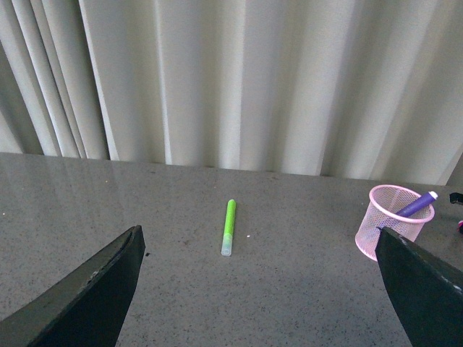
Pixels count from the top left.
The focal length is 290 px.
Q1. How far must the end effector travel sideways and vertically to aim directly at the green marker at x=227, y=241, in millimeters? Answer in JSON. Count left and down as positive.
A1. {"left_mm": 14, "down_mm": 253}

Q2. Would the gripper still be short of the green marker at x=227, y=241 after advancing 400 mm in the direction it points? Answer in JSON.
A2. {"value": false}

